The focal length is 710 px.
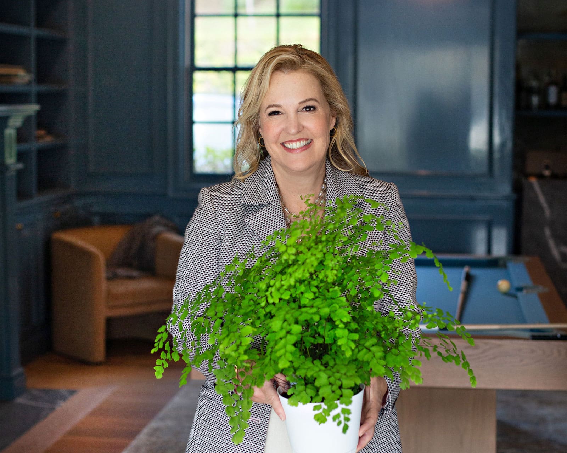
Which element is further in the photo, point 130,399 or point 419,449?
point 130,399

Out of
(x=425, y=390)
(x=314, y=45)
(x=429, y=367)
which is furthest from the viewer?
(x=314, y=45)

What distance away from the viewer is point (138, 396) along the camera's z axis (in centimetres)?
397

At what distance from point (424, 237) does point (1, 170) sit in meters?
2.95

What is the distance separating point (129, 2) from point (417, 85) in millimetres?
2222

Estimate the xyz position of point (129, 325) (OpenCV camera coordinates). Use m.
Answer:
(-1.06, 0.68, 4.87)

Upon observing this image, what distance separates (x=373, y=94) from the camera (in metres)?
5.16

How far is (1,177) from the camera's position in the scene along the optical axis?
12.4ft

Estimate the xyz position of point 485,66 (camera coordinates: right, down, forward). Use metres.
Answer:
(1.44, -1.15, 5.07)

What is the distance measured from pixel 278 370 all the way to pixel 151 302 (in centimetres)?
372

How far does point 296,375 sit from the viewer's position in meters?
1.08

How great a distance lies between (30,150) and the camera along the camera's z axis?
4605mm

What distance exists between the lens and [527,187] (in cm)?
517

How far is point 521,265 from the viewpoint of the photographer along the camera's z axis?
3.50 meters

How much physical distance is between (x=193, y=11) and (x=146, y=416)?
3.12m

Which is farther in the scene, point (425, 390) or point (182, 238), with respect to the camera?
point (182, 238)

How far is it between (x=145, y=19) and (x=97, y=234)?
65.1 inches

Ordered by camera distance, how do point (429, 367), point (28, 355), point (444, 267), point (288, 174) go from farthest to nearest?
point (28, 355)
point (444, 267)
point (429, 367)
point (288, 174)

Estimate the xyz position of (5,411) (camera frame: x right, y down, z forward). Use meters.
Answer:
(-1.45, 0.97, 3.72)

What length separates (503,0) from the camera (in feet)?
16.5

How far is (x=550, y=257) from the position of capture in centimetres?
516

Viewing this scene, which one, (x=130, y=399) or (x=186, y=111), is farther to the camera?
(x=186, y=111)

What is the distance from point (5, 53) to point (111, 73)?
85 cm
